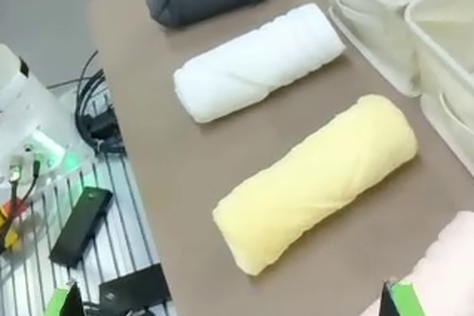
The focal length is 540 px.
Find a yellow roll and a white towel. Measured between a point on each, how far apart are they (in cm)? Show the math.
Yellow roll: at (370, 140), depth ≈ 51.9 cm
White towel: at (235, 76), depth ≈ 66.5 cm
Difference in the image plane ≈ 15.4 cm
Depth difference = 66.5 - 51.9 = 14.6 cm
Distance = sqrt(difference in the image plane^2 + depth difference^2) = sqrt(15.4^2 + 14.6^2) = 21.2 cm
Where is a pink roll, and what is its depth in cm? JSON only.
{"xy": [473, 266], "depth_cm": 40.1}
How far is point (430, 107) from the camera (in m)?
0.564
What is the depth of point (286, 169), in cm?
54.0
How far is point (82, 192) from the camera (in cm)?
93.9
